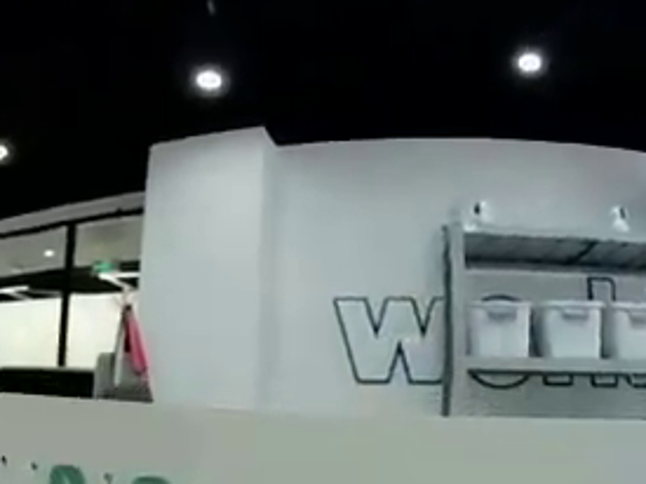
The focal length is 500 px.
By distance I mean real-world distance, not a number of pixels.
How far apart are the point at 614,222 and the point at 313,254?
162.6cm

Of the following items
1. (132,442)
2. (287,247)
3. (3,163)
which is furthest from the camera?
(3,163)

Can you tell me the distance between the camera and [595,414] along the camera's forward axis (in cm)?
226.7

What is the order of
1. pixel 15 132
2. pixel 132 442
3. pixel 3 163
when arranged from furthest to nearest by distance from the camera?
pixel 3 163 → pixel 15 132 → pixel 132 442

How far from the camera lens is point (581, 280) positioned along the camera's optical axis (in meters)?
2.522

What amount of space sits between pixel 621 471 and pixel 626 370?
203.8 centimetres

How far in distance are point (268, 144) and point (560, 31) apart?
1.831m

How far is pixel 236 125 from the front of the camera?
3119 millimetres

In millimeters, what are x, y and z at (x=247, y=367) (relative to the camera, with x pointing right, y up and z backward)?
(-372, -625, -2400)

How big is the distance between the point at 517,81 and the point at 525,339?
1681mm

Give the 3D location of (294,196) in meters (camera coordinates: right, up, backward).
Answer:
(-0.160, 0.273, -2.951)

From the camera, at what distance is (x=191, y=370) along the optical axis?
8.016 feet

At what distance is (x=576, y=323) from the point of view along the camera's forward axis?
6.264 feet

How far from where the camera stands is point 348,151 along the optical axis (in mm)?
2978

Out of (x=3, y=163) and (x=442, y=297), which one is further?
(x=3, y=163)

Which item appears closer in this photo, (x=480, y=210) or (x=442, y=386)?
(x=480, y=210)

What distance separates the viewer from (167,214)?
273.8 centimetres

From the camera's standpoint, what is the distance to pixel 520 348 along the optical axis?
1957 mm

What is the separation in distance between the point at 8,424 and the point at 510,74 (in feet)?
10.220

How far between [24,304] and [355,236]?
279.2 centimetres

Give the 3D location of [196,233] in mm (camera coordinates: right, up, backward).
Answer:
(-685, 56, -2666)

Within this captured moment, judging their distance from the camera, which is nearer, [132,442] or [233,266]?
[132,442]

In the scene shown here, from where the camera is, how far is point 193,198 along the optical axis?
273.8 centimetres
